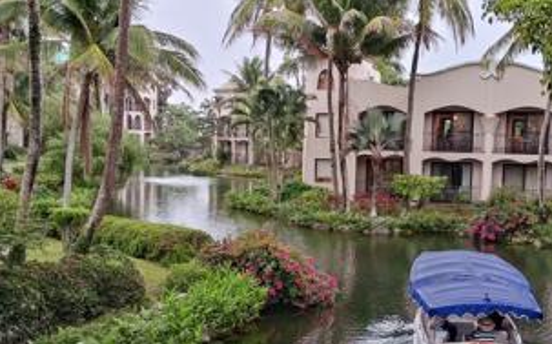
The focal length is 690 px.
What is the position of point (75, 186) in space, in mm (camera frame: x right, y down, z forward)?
(-10793, 805, 38136)

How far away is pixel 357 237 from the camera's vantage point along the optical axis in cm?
3187

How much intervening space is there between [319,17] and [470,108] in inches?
474

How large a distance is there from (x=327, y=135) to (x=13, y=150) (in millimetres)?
23257

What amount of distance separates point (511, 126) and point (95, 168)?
24.2 m

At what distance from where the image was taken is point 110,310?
50.7 feet

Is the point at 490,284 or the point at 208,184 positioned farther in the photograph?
the point at 208,184

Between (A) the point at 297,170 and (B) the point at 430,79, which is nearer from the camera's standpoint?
(B) the point at 430,79

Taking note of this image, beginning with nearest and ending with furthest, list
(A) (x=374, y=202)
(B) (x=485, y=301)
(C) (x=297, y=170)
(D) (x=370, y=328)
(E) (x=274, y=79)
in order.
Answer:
(B) (x=485, y=301) → (D) (x=370, y=328) → (A) (x=374, y=202) → (E) (x=274, y=79) → (C) (x=297, y=170)

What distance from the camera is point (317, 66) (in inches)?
1712

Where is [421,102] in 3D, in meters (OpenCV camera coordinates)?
(8.65, -4.09, 40.80)

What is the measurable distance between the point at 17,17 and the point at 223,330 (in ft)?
44.3

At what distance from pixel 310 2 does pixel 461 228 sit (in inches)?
509

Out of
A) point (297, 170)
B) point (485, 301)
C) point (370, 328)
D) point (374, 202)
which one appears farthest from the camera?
point (297, 170)

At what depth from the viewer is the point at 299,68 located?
155 ft

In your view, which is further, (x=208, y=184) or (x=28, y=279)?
(x=208, y=184)

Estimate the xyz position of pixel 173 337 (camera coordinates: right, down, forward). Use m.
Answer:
(-2.03, 3.32, 13.91)

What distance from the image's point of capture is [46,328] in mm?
13789

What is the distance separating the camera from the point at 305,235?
3212cm

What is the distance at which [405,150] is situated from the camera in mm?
37202

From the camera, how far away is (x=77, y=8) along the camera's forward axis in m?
20.7

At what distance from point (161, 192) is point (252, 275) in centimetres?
3796

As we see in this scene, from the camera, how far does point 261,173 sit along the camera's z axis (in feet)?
220
